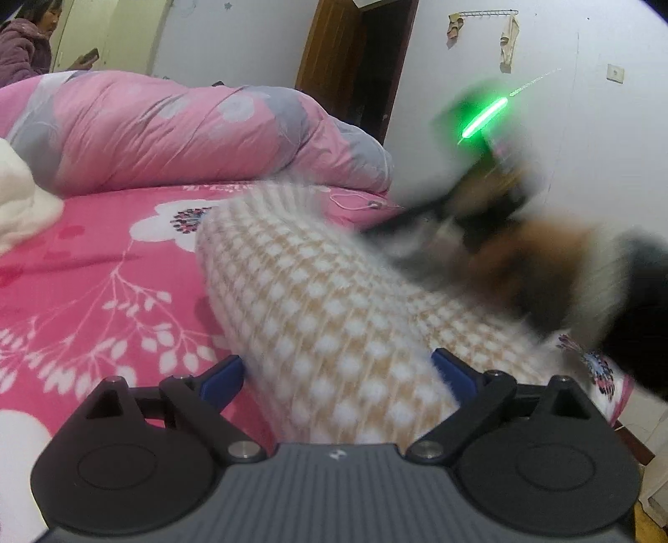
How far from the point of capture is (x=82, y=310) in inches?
8.01

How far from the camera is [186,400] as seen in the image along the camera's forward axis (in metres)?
0.08

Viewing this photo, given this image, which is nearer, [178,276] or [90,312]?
[90,312]

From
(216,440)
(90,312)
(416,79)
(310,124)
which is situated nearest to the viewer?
(216,440)

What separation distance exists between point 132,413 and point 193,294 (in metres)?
0.22

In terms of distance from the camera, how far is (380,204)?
2.671 feet

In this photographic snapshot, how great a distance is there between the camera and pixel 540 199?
3.796 feet

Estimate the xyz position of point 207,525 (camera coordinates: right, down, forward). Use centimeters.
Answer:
(-2.2, 4.1, 3.8)

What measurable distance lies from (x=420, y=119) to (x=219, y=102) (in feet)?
4.97

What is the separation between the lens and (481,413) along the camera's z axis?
0.07 meters

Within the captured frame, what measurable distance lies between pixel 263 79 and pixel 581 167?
2263mm

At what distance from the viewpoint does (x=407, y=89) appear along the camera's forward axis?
1771 millimetres

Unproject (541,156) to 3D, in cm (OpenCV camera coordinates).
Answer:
(95.2, -60.0, 111.5)

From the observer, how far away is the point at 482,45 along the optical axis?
1.22 m

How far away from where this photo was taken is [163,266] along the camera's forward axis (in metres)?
0.31

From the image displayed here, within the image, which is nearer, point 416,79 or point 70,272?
point 70,272

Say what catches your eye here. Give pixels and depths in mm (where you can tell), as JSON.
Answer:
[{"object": "pink floral bedspread", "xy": [84, 293], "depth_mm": 224}, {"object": "checked knit garment", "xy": [334, 318]}, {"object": "rolled pink quilt", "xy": [188, 130], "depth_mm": 546}]

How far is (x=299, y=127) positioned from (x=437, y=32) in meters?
1.60
